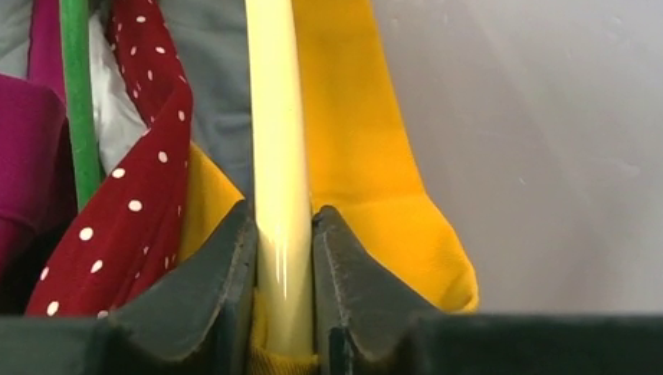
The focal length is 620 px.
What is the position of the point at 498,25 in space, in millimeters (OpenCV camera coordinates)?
(87, -85, 324)

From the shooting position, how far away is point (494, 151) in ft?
1.222

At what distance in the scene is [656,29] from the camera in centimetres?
30.3

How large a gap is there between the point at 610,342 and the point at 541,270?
0.409 metres

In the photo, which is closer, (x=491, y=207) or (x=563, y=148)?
(x=563, y=148)

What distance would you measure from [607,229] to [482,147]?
3.63 inches

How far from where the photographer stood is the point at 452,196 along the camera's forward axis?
40.4 cm

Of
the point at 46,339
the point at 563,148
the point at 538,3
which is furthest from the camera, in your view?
the point at 563,148

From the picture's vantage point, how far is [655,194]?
1.189ft

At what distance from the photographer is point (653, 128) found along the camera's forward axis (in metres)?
0.336

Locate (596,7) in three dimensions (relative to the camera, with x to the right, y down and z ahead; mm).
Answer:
(129, -88, 304)

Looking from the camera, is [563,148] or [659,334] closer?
[659,334]

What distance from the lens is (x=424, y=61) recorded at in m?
0.349

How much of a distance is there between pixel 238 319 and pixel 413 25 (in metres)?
0.279

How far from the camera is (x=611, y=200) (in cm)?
37.3

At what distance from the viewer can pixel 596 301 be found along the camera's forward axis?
1.399ft

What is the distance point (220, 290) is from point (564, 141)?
0.306 metres
